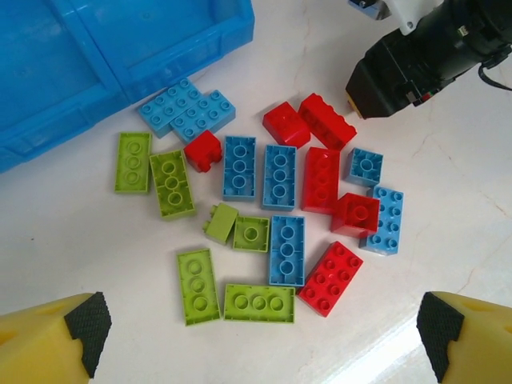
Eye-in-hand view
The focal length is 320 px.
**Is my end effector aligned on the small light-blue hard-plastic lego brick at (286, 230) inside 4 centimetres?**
Nope.

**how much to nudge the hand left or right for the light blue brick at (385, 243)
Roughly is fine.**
Right: 12 centimetres.

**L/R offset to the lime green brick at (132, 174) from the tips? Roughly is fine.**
Left: 13 centimetres.

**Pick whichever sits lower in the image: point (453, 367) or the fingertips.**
Point (453, 367).

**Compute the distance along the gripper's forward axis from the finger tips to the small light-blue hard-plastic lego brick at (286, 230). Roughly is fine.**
19 centimetres.

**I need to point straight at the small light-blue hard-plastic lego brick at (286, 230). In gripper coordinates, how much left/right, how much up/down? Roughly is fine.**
Right: 3 centimetres, then down: 9 centimetres.

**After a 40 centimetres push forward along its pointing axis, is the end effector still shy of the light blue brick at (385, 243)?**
Nope.

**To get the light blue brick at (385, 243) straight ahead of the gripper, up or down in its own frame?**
Down.

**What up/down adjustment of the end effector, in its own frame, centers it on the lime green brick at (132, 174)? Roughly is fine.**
Down: 5 centimetres.

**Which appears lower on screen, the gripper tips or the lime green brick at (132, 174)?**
The gripper tips.

